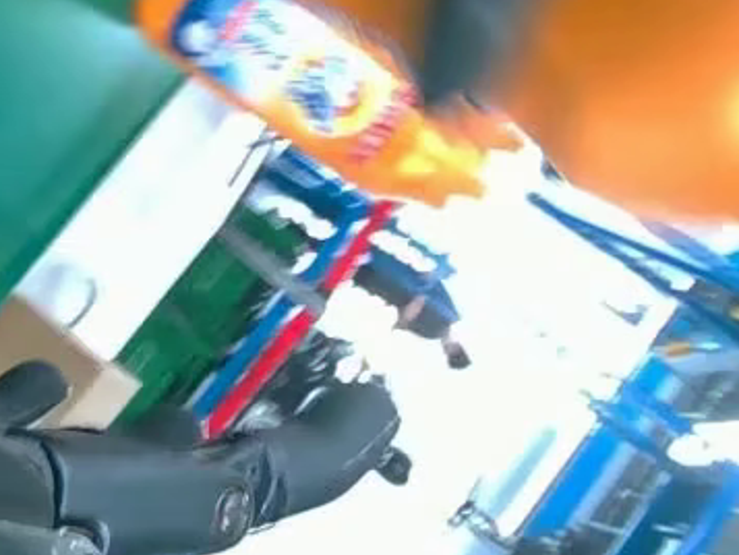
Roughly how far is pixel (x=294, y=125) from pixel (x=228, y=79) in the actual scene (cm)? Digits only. 5.5
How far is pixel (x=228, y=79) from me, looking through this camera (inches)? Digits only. 23.3
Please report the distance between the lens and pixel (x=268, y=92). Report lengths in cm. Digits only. 58.4
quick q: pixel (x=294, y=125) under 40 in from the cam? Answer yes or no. Yes
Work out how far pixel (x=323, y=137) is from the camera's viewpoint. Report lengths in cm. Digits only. 58.5
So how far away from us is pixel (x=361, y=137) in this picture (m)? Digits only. 0.579
